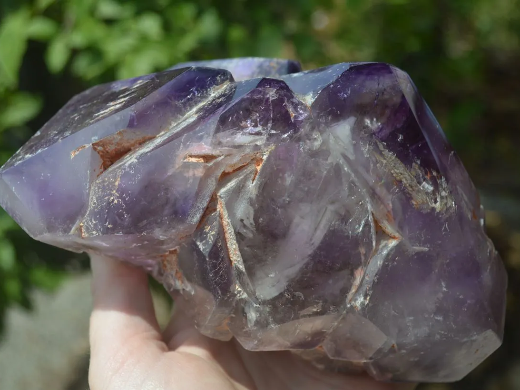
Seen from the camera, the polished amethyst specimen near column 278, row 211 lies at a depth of 27.2 centimeters.
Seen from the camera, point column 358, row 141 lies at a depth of 27.6 centimeters.
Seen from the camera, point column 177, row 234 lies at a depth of 27.7 centimeters.
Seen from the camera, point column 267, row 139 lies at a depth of 27.0 centimeters.
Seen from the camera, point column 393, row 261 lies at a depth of 27.7 centimeters.
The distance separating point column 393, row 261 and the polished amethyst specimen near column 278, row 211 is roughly 4.0 centimeters.
